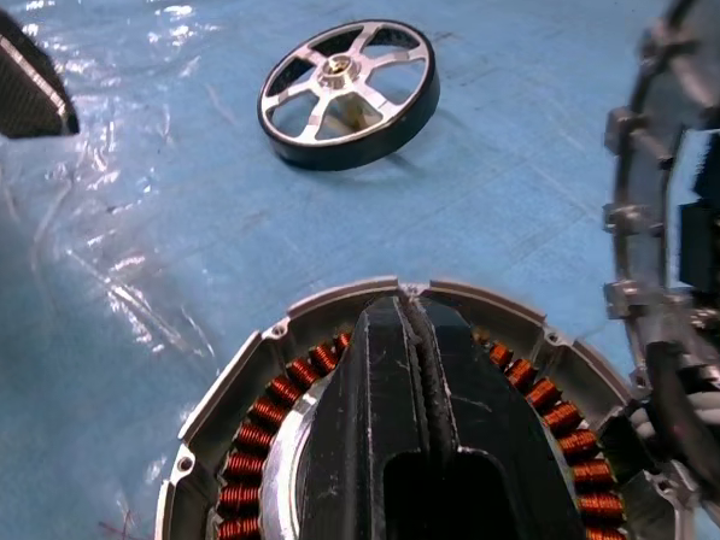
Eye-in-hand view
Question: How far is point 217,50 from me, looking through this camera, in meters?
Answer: Looks like 0.323 meters.

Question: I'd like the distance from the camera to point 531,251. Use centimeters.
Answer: About 17.9 centimeters.

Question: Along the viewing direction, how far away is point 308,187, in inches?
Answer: Its depth is about 8.2 inches.

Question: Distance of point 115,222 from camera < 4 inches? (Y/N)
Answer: N.

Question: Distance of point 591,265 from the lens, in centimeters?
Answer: The camera is 17.2 centimeters from point 591,265.

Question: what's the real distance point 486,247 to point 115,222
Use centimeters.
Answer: Roughly 15.0 centimeters.

